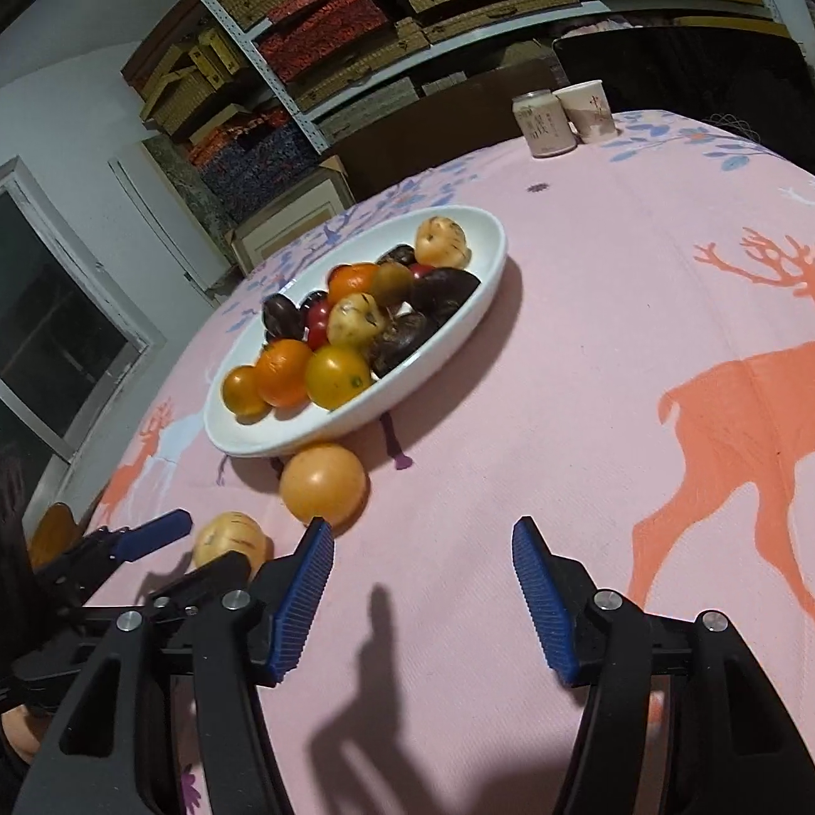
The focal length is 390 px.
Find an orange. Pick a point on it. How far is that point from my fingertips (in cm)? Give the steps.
Where the fingertips would meet: at (428, 534), depth ~ 12.9 cm
Orange: at (281, 366), depth ~ 22.8 cm
Forward = object depth - fingertip depth = 22.8 - 12.9 = 9.9 cm
Right of the fingertips ~ -9.1 cm
Down from the fingertips ~ -7.5 cm
Total distance = sqrt(forward**2 + right**2 + down**2) = sqrt(9.9**2 + (-9.1)**2 + (-7.5)**2) = 15.4 cm
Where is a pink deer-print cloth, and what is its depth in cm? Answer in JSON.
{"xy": [688, 281], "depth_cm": 16.2}
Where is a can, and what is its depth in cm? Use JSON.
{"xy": [541, 120], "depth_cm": 35.0}
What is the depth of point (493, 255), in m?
0.220
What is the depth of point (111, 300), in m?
1.077
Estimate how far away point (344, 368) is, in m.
0.190
